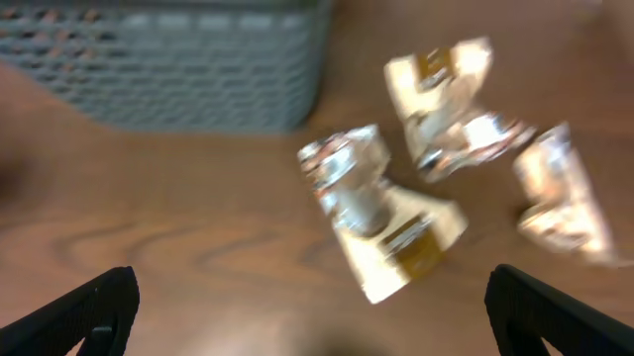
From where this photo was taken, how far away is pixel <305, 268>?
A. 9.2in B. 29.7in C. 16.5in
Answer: C. 16.5in
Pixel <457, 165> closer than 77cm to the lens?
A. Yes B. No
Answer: A. Yes
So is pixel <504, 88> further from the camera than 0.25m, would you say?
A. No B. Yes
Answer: B. Yes
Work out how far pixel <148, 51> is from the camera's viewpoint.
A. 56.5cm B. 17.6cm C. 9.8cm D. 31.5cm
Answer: D. 31.5cm
